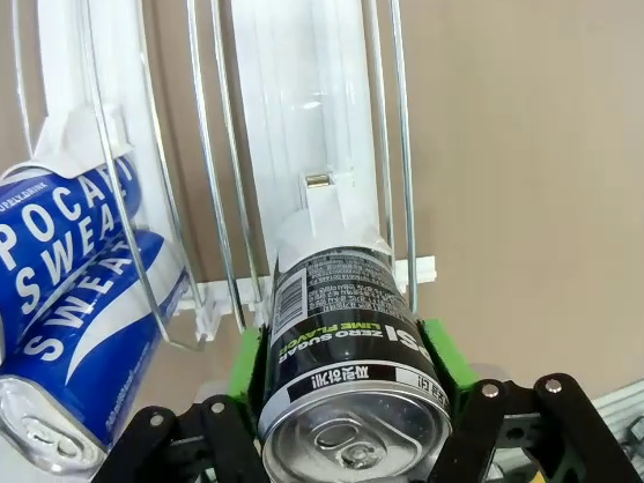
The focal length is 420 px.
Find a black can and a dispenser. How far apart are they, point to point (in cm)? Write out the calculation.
Black can: at (345, 311), depth ≈ 12.2 cm
Dispenser: at (305, 102), depth ≈ 20.7 cm
Difference in the image plane ≈ 9.1 cm
Depth difference = 20.7 − 12.2 = 8.5 cm
Straight-line distance = √(difference in the image plane² + depth difference²) = √(9.1² + 8.5²) = 12.5 cm
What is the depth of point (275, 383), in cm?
10.7
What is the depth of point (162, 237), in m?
0.216
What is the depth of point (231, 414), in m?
0.098
